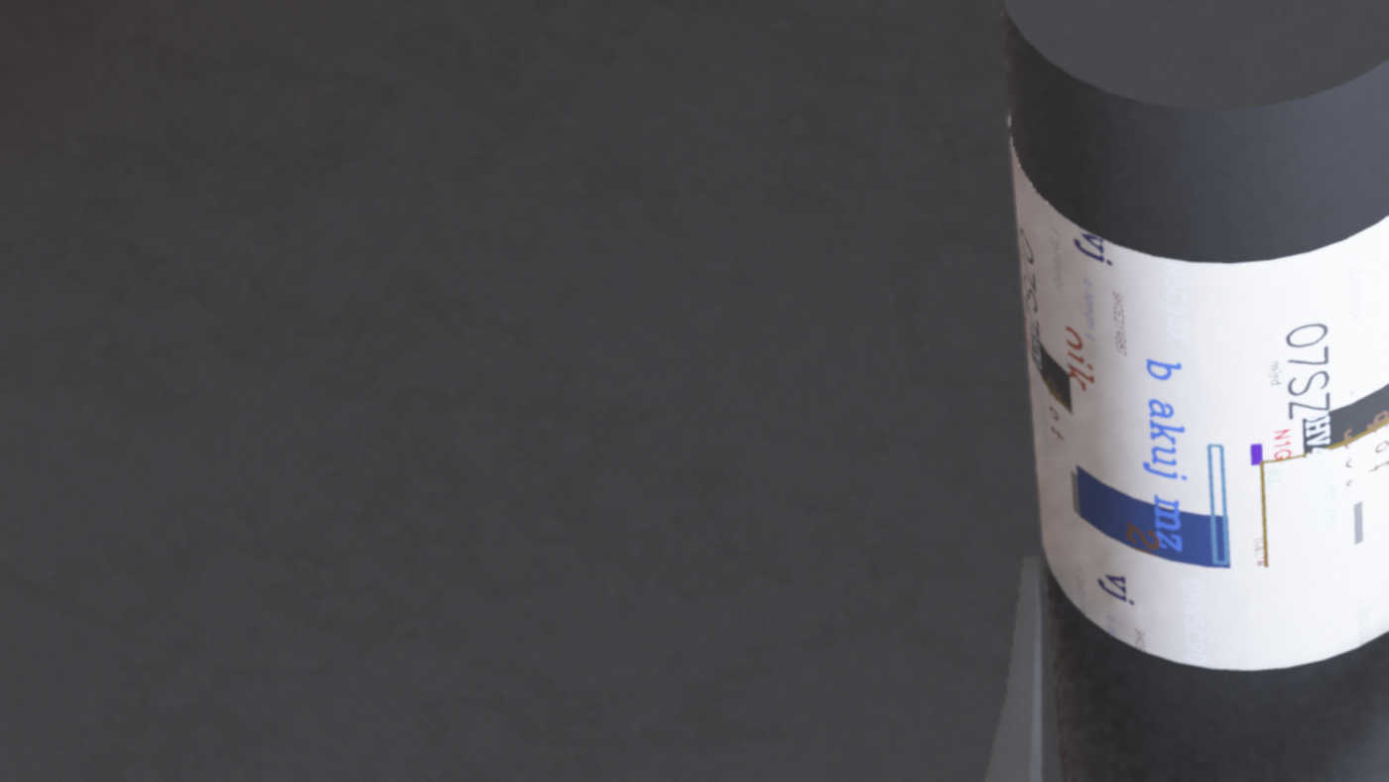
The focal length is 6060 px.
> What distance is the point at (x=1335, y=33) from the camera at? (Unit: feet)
3.8 feet
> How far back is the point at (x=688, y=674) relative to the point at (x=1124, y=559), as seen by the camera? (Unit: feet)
4.5 feet
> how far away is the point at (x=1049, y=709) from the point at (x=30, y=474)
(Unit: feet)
1.5 feet
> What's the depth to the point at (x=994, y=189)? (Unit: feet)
9.6 feet
